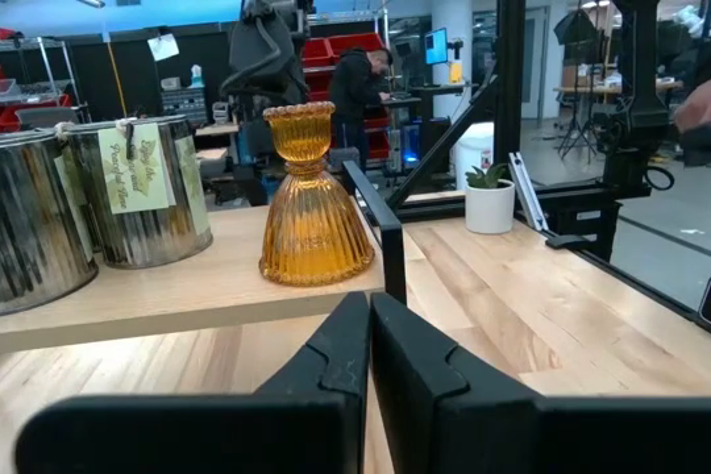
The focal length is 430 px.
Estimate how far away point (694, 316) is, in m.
0.409
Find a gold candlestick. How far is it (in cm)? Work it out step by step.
Pixel: (316, 245)
Edges: (316, 103), (316, 285)
Apparent span = 285 − 103 = 182 px
Physical span ≈ 9.2 cm
Depth = focal length × physical span / apparent span = 430 × 9.2 / 182 = 21.7 cm
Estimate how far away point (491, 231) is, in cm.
69.2
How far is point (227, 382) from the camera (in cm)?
40.9
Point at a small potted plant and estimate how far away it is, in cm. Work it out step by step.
Pixel: (489, 196)
Edges: (489, 167), (489, 233)
Apparent span = 233 − 167 = 66 px
Physical span ≈ 10.8 cm
Depth = focal length × physical span / apparent span = 430 × 10.8 / 66 = 70.4 cm
